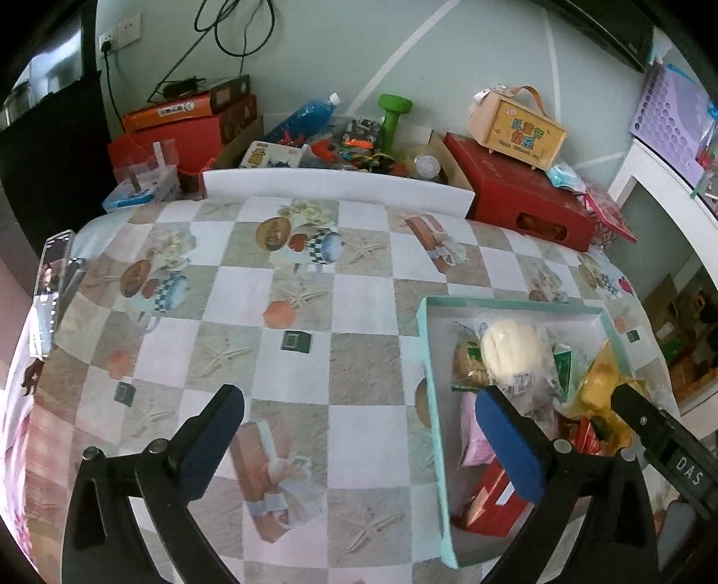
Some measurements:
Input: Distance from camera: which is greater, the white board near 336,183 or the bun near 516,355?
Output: The white board is the farther one.
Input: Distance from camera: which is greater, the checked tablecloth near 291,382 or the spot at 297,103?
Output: The spot at 297,103 is the farther one.
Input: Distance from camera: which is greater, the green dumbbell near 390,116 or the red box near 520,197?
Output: The green dumbbell is the farther one.
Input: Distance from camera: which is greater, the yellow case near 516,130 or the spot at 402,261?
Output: The yellow case near 516,130 is the farther one.
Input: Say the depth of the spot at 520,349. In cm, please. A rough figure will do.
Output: I'd say 18 centimeters.
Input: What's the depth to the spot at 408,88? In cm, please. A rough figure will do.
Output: Roughly 46 centimeters from the viewpoint.
